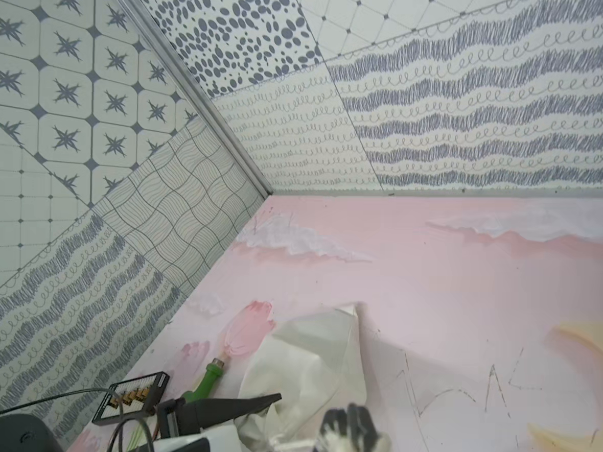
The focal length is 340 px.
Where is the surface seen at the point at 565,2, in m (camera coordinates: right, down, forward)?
(0.292, -0.231, 0.348)

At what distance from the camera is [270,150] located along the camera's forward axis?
881mm

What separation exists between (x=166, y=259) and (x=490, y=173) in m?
0.72

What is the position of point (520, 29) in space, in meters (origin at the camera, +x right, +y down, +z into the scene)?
(0.267, -0.223, 0.389)

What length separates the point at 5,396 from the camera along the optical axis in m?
0.67

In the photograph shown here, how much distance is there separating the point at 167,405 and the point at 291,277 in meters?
0.40

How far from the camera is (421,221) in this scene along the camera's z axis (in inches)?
23.31

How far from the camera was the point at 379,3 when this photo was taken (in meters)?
0.47

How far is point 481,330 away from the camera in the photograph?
0.41 meters

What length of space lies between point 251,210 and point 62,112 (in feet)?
1.51

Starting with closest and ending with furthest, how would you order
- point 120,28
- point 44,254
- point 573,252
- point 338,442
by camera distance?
point 338,442 < point 573,252 < point 44,254 < point 120,28

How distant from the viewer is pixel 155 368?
2.339ft

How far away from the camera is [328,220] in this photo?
74.2cm

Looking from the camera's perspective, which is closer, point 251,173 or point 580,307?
point 580,307

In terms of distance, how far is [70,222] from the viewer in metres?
0.73

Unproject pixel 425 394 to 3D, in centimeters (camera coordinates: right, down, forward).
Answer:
(15.0, 18.8, 39.4)

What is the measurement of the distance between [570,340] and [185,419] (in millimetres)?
396

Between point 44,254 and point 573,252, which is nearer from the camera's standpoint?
point 573,252

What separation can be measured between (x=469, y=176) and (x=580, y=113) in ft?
0.62

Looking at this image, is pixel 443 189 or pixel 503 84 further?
pixel 443 189

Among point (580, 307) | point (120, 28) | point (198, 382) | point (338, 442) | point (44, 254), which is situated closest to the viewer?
point (338, 442)

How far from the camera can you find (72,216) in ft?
2.38
